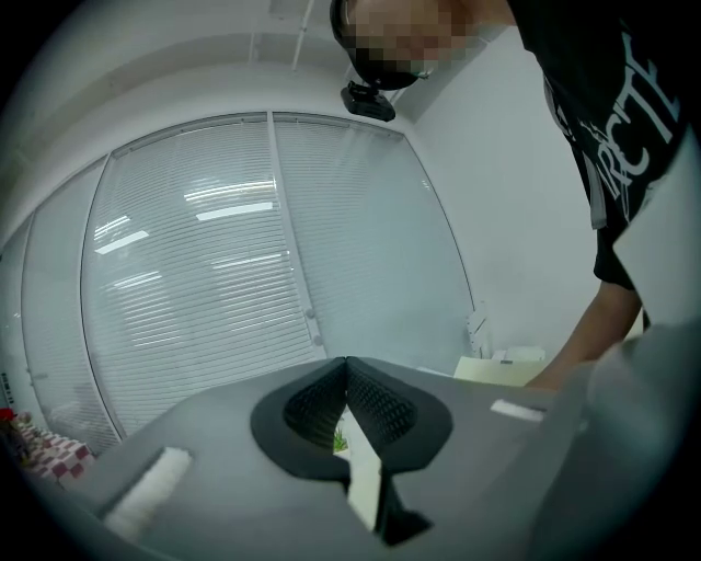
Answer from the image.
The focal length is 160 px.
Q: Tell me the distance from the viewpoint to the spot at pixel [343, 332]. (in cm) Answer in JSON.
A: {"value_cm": 66.8}
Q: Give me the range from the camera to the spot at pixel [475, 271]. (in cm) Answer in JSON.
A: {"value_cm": 102.8}
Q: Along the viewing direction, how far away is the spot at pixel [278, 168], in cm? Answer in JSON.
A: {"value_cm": 64.0}
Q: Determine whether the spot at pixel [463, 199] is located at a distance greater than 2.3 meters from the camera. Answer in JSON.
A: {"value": false}
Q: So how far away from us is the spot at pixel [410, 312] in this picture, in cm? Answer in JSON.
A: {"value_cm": 81.3}
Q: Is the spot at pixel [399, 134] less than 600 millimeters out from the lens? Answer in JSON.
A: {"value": false}
